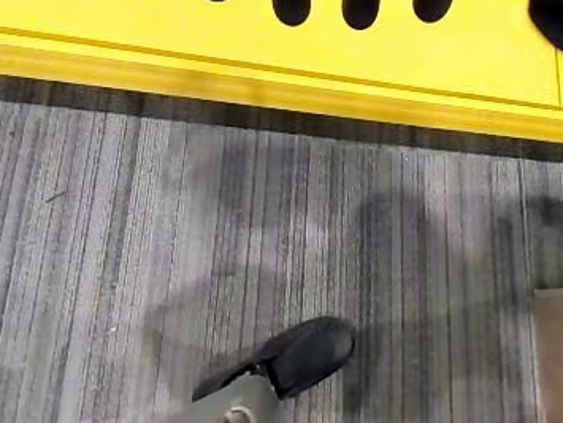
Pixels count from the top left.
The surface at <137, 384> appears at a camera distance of 570 mm.
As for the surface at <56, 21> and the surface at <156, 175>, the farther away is the surface at <156, 175>.
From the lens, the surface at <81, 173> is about 622 mm away.
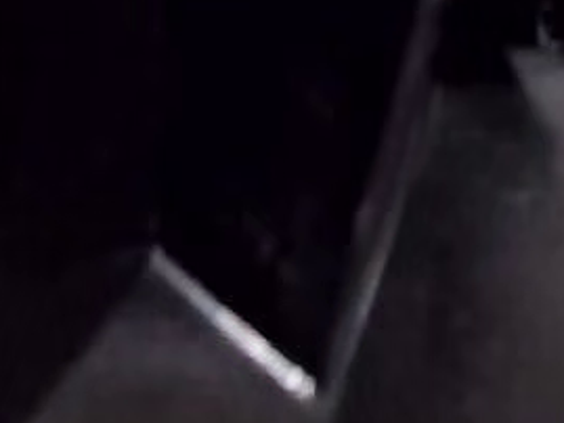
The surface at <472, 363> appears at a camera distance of 92 mm.
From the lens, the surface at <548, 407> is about 84 mm away.
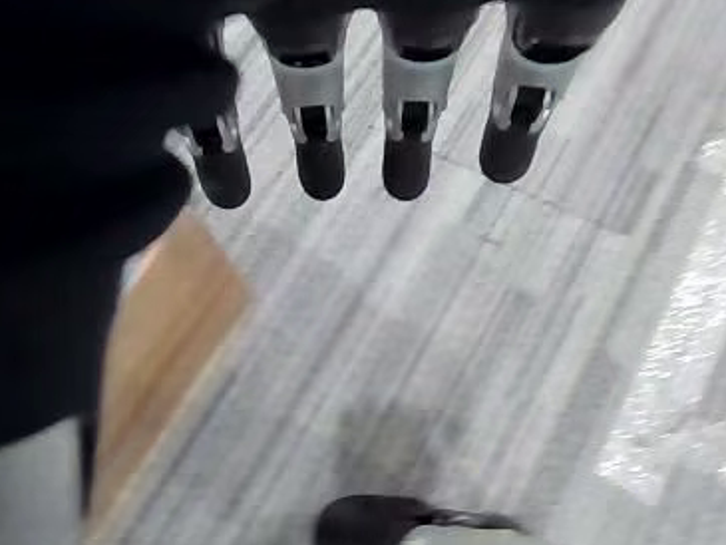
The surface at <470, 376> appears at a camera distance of 590 mm.
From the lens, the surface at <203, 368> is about 615 mm away.
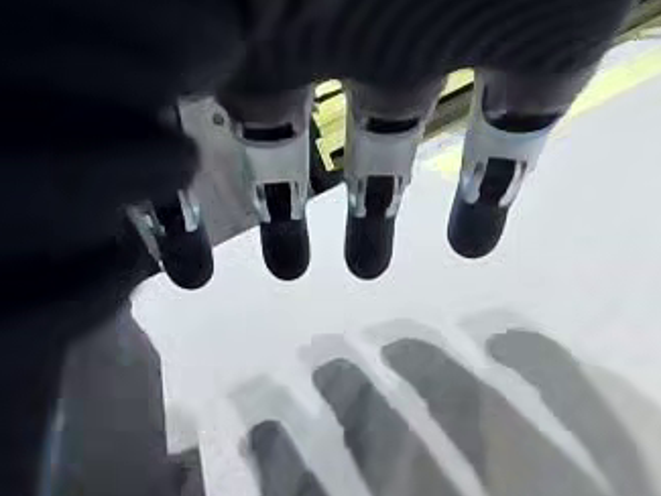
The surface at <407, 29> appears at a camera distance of 92 mm.
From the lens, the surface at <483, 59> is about 99 mm away.
